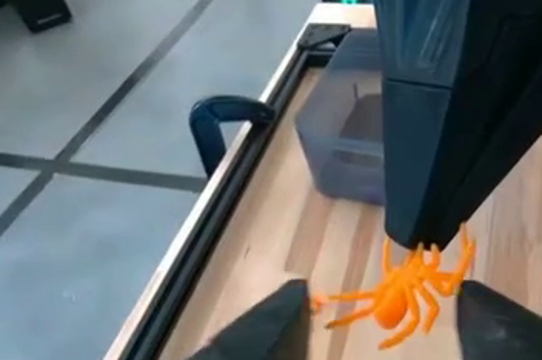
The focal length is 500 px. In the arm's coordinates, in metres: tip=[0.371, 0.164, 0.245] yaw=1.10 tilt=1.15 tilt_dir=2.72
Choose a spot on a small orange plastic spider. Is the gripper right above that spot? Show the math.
Small orange plastic spider: pixel (398, 296)
Going straight down, the gripper lands at: (389, 306)
Error right in the image ~ 0.002 m
Error up in the image ~ 0.000 m
Image right, in the arm's axes = (cos(yaw), sin(yaw)) = (cos(1.10), sin(1.10)) = (0.454, 0.891)
Image up, in the arm's axes = (-sin(yaw), cos(yaw)) = (-0.891, 0.454)
Move = error right * image right + error up * image up = 0.002 * (0.454, 0.891) + 0.000 * (-0.891, 0.454) = (0.001, 0.002) m
Goal = tip + move = (0.371, 0.164) + (0.001, 0.002) = (0.372, 0.166) m
Length of the move = sqrt(0.001**2 + 0.002**2) = 0.002 m
Lined up (within 0.02 m)? 0.002 < 0.02, so yes
